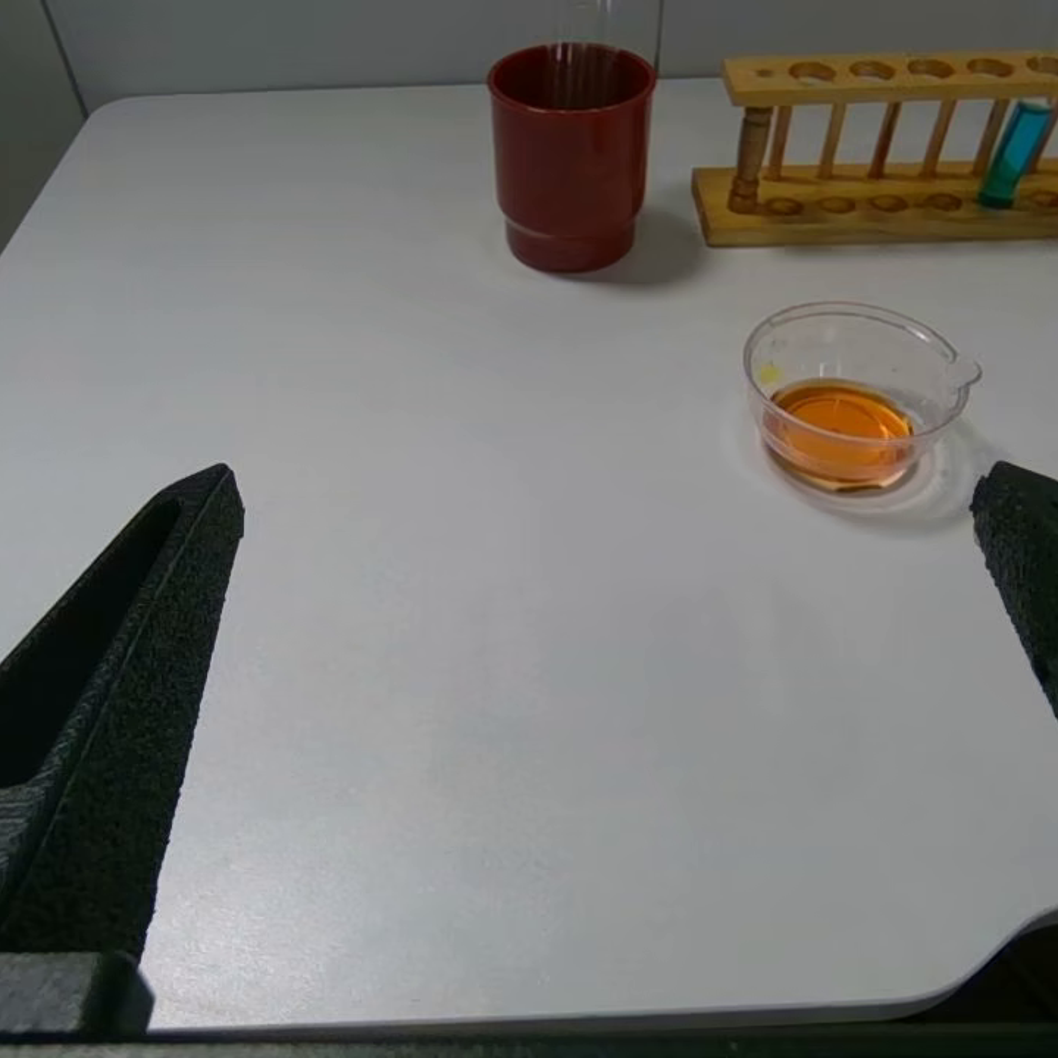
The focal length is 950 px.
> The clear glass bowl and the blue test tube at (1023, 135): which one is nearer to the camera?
the clear glass bowl
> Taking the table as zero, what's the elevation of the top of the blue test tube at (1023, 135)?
2.5 in
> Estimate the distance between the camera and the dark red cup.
18.0 in
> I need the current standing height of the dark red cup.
3.4 in
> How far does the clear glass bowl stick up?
1.3 in
